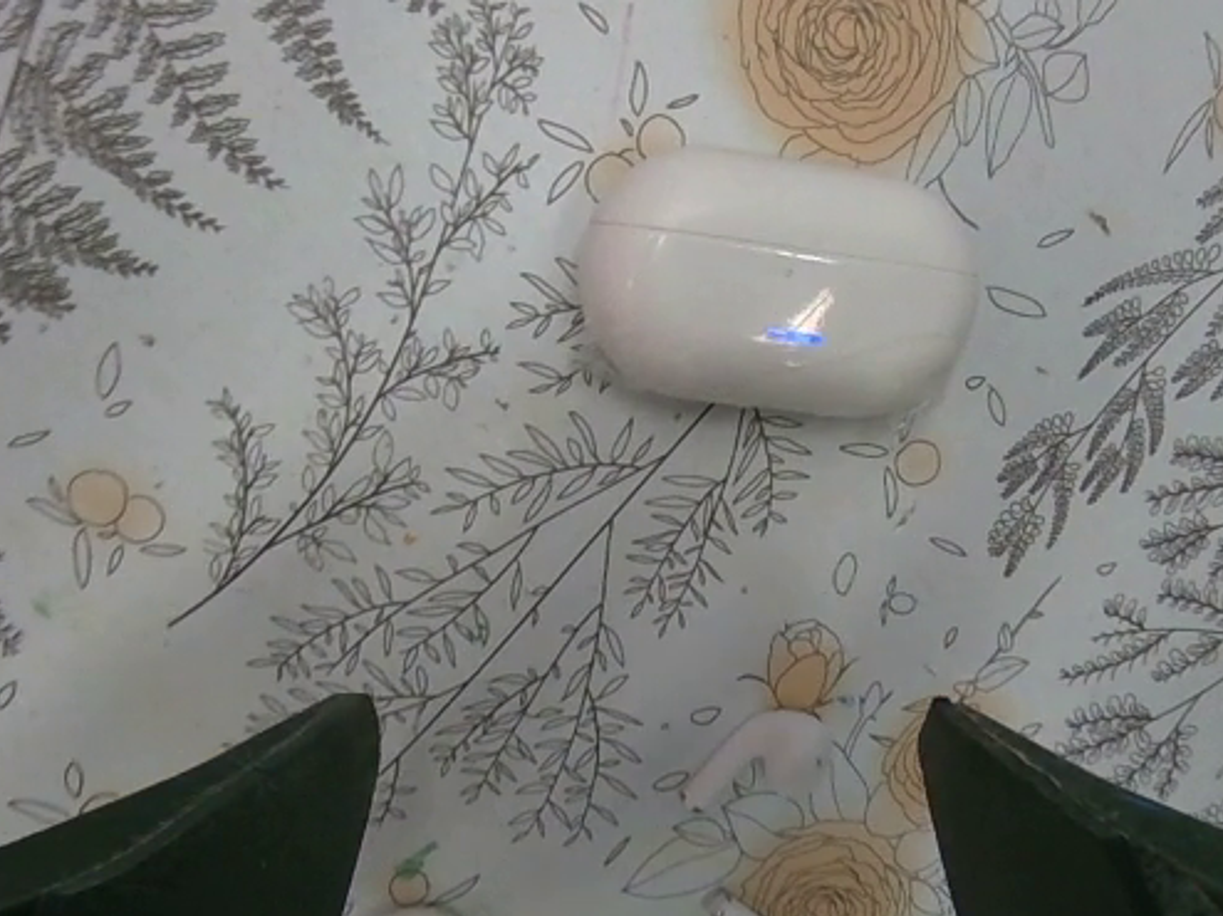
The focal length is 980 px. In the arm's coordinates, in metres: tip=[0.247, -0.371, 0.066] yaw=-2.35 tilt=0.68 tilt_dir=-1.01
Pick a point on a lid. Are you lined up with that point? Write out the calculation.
Lid: pixel (813, 209)
Spot straight below the gripper: (614, 650)
Error right in the picture ≈ 0.028 m
Error up in the picture ≈ 0.077 m
Picture right, in the arm's axes = (cos(yaw), sin(yaw)) = (cos(-2.35), sin(-2.35)) = (-0.703, -0.711)
Picture up, in the arm's axes = (-sin(yaw), cos(yaw)) = (0.711, -0.703)
Move = error right · picture right + error up · picture up = 0.028 · (-0.703, -0.711) + 0.077 · (0.711, -0.703) = (0.035, -0.074) m
New position = tip + move = (0.247, -0.371) + (0.035, -0.074) = (0.282, -0.445) m
Length of the move = √(0.035² + (-0.074)²) = 0.082 m
Lined up (within 0.02 m)? 0.082 ≥ 0.02, so no
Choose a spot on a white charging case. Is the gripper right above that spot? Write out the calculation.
White charging case: pixel (763, 283)
Spot straight below the gripper: (614, 650)
Error right in the picture ≈ 0.020 m
Error up in the picture ≈ 0.066 m
Picture right, in the arm's axes = (cos(yaw), sin(yaw)) = (cos(-2.35), sin(-2.35)) = (-0.703, -0.711)
Picture up, in the arm's axes = (-sin(yaw), cos(yaw)) = (0.711, -0.703)
Move = error right · picture right + error up · picture up = 0.020 · (-0.703, -0.711) + 0.066 · (0.711, -0.703) = (0.033, -0.061) m
New position = tip + move = (0.247, -0.371) + (0.033, -0.061) = (0.280, -0.432) m
Length of the move = √(0.033² + (-0.061)²) = 0.069 m
Lined up (within 0.02 m)? 0.069 ≥ 0.02, so no
